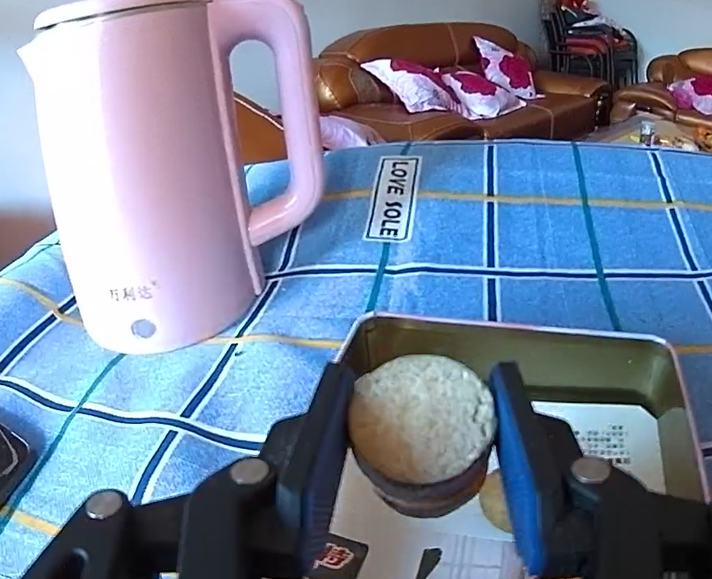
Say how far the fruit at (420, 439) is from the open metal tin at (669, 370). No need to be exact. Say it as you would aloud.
Fifteen centimetres.

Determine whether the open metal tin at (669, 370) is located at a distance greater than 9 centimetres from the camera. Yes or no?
Yes.

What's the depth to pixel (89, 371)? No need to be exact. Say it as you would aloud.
Twenty-eight centimetres.

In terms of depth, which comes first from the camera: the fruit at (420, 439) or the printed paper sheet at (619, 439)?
The fruit.

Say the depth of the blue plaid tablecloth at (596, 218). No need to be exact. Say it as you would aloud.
Thirty-five centimetres.

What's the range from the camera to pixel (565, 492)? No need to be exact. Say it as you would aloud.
Seven centimetres.

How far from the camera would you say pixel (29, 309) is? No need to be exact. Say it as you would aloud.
Thirty-one centimetres.

